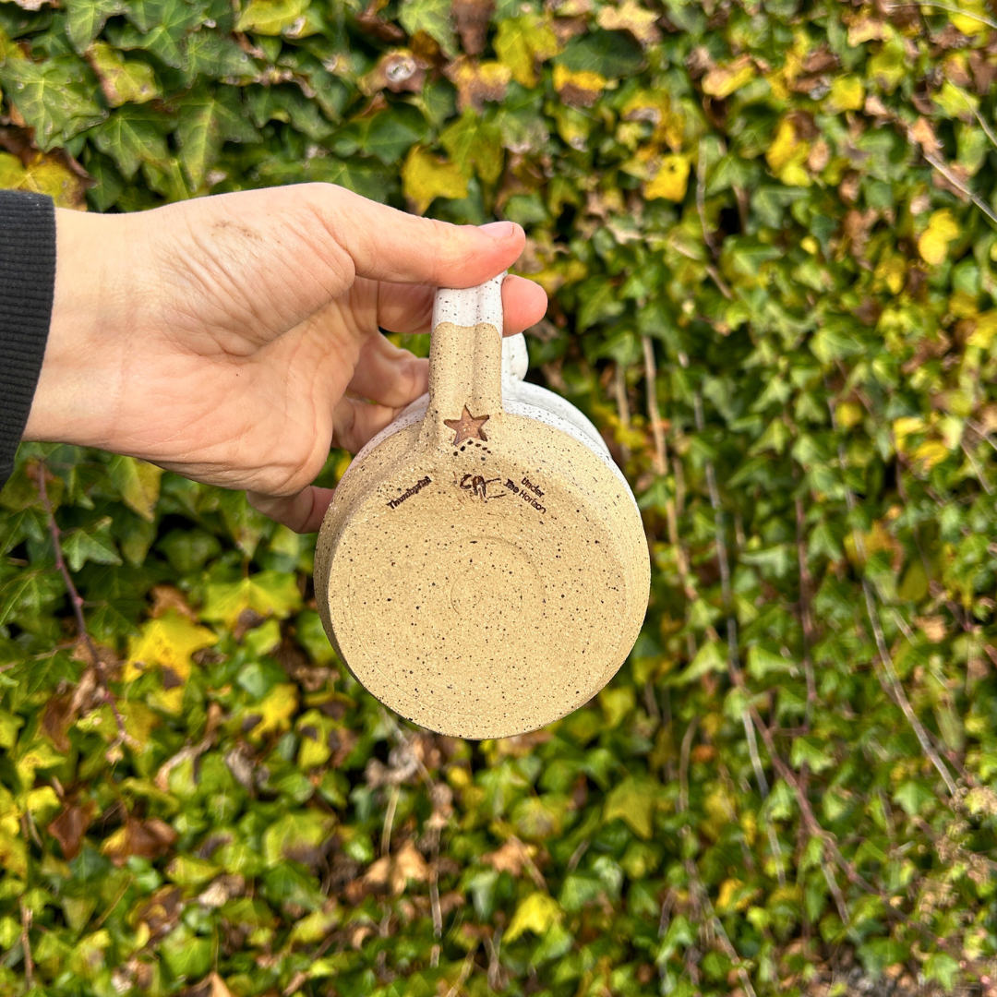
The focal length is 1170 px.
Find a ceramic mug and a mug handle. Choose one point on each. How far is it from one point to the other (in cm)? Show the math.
Ceramic mug: at (483, 544), depth ~ 31.1 cm
Mug handle: at (464, 362), depth ~ 30.6 cm
Gap across the image ~ 4.8 cm
Depth gap = 31.1 - 30.6 = 0.5 cm
Straight-line distance = sqrt(gap across the image**2 + depth gap**2) = sqrt(4.8**2 + 0.5**2) = 4.8 cm
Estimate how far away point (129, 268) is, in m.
0.335
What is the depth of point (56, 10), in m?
0.389
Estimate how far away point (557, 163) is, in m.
0.458
